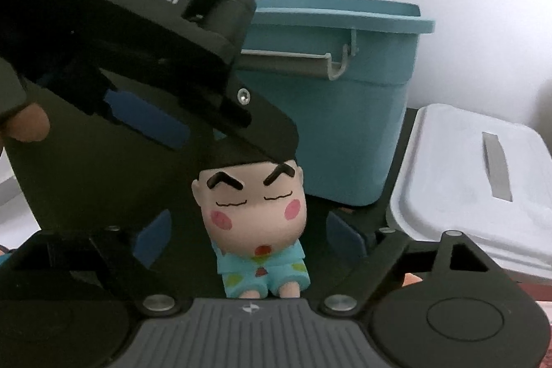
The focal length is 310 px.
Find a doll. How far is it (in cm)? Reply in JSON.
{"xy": [251, 200], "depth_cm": 14.6}
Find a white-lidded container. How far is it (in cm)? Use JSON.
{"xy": [477, 174], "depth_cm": 22.5}
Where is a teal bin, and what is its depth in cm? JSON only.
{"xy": [343, 87], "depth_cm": 19.1}
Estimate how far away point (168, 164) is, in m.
0.30
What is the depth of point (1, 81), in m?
0.08
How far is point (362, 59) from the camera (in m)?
0.17
